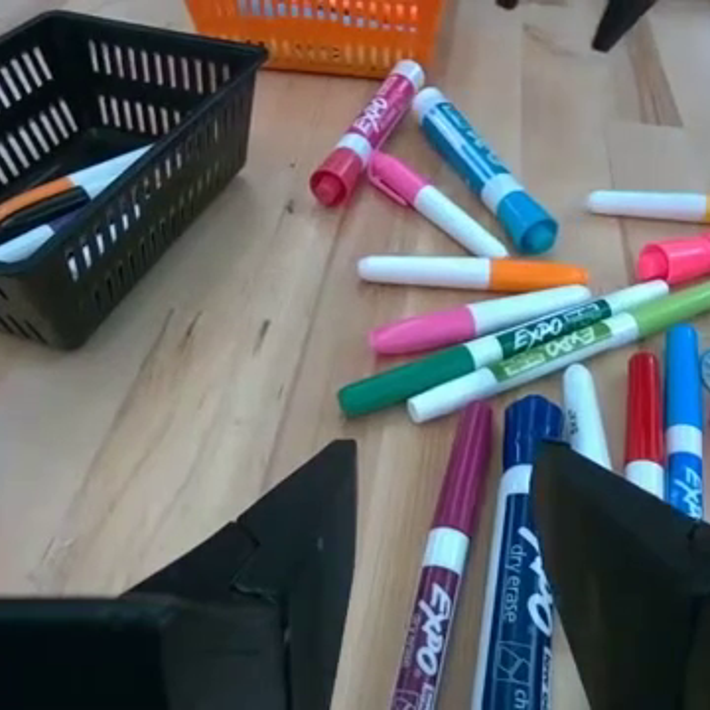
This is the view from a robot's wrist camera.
How far across, left or right, is the black basket at x=85, y=87 from the jaws, in mm? Leave out the unit. Use signs: + is right.

-156

Estimate the sideways and vertical offset of the blue-capped marker at x=454, y=139 from the gripper's line of sight. In mm, please. Leave out the unit. Use signs: + is right and down.

[+19, -51]

How far does the hand have to reach forward to get level with the purple marker at x=476, y=417, in mm? Leave out the unit.

87

Tell me which way, left or right, the TCP should go for the purple marker at x=476, y=417.

right

